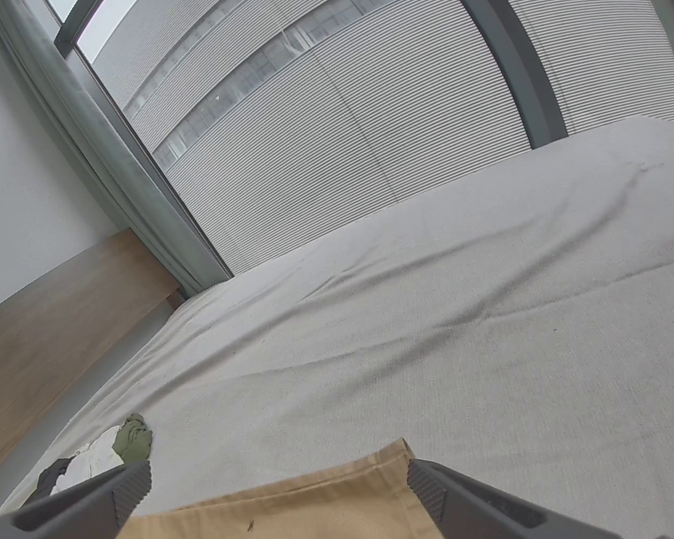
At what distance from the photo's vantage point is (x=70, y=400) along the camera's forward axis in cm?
59.2

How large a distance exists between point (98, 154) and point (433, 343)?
4.570 ft

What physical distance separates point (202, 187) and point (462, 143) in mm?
996

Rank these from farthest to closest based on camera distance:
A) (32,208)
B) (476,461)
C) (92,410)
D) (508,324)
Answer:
1. (32,208)
2. (92,410)
3. (508,324)
4. (476,461)

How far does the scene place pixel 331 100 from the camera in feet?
2.899

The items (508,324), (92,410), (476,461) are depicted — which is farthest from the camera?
(92,410)

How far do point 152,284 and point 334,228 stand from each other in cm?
84.0

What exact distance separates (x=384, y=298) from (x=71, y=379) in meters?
1.023

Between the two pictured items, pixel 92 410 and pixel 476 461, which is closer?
pixel 476 461

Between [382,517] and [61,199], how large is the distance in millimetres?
1527

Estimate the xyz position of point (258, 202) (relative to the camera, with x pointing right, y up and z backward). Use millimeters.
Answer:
(-301, 271, -1074)

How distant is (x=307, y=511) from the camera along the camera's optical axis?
150 mm

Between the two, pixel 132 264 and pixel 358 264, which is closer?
pixel 358 264

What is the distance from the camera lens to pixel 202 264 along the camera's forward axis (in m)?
1.137

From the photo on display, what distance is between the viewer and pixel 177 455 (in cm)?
26.0

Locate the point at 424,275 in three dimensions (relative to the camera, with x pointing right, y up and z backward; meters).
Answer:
(0.121, -0.006, -0.387)

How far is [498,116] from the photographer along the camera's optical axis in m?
0.813

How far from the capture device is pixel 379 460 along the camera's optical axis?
17.2 centimetres

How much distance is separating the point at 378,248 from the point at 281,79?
2.403 ft

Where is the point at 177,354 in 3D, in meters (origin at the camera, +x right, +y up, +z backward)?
(-0.394, -0.204, -0.591)

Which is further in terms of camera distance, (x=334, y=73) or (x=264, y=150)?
(x=264, y=150)

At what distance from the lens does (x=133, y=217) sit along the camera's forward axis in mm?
1030

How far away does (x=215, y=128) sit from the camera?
3.216 feet
